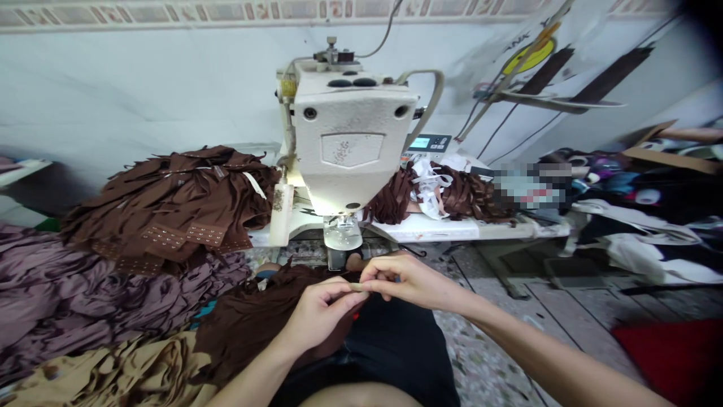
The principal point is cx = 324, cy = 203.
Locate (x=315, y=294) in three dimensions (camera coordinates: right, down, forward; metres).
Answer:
(-0.013, 0.177, 0.262)

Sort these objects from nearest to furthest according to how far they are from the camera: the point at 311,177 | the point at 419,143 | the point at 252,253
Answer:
the point at 311,177 < the point at 419,143 < the point at 252,253

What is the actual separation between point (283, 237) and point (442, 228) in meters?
0.45

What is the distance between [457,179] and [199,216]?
67.3 cm

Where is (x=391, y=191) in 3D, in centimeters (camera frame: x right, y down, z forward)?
(19.1, -4.8, 50.4)

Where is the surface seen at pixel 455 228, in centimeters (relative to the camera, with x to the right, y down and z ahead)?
(35.0, 8.7, 47.3)

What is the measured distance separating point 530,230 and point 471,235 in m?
0.16

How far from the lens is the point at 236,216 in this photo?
0.38 metres

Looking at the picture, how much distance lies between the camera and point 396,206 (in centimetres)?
47.9

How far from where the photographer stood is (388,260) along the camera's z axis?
26.2 cm

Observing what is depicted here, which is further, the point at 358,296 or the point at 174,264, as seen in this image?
the point at 174,264

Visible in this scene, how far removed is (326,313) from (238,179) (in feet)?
1.37

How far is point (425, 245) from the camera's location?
117.9 centimetres

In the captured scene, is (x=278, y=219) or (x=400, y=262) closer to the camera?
(x=278, y=219)

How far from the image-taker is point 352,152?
5.63 inches

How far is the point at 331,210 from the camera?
0.23m

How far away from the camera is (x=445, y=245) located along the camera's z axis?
1000 mm

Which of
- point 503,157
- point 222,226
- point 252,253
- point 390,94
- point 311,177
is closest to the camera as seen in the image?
point 390,94

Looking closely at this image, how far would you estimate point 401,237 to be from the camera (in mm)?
463

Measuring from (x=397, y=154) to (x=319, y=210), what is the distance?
0.414 feet

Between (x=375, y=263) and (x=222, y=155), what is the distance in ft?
1.79

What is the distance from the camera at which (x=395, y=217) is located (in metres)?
0.46

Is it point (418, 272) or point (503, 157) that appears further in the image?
point (503, 157)
